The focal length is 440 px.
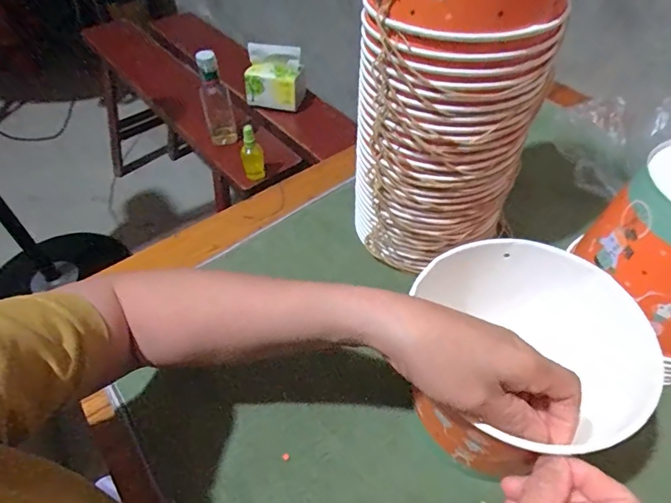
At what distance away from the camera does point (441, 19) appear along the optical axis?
12.37 inches

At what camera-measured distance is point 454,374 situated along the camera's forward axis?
24.4cm

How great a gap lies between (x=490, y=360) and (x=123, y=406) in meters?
0.346

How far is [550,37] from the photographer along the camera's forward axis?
33.4 centimetres

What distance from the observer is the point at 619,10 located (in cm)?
66.4

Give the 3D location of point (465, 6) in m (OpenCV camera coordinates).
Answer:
(0.089, -0.168, 0.304)

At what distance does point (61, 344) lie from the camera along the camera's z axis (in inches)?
10.60

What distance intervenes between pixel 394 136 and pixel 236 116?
741 mm

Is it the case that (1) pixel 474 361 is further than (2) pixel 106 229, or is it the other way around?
(2) pixel 106 229

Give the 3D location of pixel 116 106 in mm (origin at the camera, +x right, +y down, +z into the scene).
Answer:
(-986, -651, 1992)

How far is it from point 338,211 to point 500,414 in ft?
1.198

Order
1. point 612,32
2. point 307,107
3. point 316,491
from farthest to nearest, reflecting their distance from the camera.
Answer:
point 307,107 > point 612,32 > point 316,491

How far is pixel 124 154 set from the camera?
169.2 cm

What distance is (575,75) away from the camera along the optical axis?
0.754 metres

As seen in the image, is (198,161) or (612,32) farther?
(198,161)

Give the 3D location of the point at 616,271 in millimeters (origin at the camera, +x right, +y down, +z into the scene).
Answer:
(245, 18, 387)

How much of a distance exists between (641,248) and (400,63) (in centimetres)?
24.8

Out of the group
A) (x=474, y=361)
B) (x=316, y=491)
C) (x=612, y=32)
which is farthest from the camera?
(x=612, y=32)

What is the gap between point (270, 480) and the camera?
369 millimetres

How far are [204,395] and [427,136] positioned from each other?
0.317 meters

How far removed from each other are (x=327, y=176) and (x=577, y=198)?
0.338m

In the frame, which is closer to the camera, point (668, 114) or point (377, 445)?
point (377, 445)

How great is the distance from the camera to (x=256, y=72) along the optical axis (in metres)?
1.088
